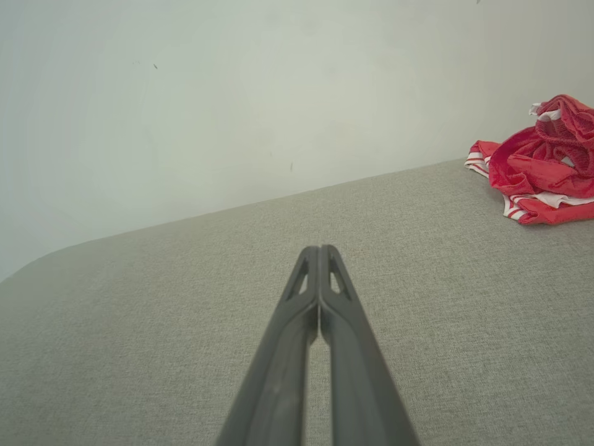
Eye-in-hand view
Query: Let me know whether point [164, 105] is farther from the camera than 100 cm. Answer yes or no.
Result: no
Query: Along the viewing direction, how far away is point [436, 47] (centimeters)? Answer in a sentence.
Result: Point [436, 47] lies at roughly 50.8 cm from the camera.
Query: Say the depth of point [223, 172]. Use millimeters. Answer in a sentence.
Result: Point [223, 172] sits 675 mm from the camera.
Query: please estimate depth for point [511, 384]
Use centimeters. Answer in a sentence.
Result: The distance from the camera to point [511, 384] is 15.8 cm.
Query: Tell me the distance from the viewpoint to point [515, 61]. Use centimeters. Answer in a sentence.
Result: Point [515, 61] has a depth from the camera of 49.4 cm.
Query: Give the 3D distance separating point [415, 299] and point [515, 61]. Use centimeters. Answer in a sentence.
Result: The distance from point [415, 299] to point [515, 61] is 51.5 cm.
